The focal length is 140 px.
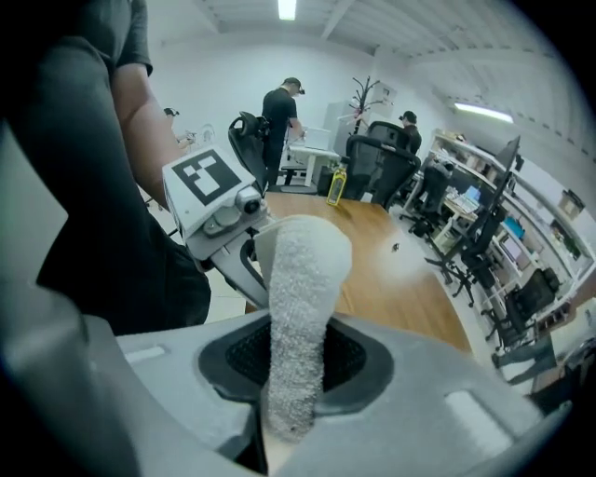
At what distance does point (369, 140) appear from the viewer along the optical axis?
69.6 centimetres

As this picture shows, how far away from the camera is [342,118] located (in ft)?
4.08

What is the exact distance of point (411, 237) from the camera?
1806 millimetres

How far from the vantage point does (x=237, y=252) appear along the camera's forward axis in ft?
0.42

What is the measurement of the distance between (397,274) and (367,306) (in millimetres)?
159

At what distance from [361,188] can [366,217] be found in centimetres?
57.3

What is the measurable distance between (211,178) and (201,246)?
0.06 m

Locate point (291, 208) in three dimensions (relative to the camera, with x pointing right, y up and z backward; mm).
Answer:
(-29, 114, -504)

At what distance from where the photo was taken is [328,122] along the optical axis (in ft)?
6.18

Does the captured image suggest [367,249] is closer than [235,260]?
No

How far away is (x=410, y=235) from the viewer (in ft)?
6.00

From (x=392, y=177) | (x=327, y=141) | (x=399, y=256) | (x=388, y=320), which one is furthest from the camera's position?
(x=327, y=141)

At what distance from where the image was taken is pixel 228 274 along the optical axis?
0.389 ft

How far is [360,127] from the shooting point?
4.152ft

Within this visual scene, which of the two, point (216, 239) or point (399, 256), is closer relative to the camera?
point (216, 239)

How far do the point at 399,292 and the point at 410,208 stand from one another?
8.618 ft

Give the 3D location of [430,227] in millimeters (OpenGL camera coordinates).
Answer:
(2059, 186, -1731)
